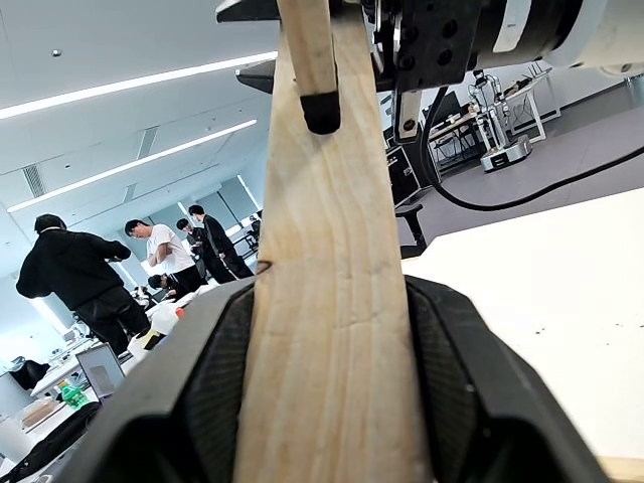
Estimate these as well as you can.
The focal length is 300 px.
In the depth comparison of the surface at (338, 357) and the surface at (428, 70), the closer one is the surface at (338, 357).
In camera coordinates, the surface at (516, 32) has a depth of 6 inches.
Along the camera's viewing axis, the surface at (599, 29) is 6 inches out.
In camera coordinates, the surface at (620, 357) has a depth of 12 inches.
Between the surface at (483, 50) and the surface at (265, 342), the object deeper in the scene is the surface at (483, 50).
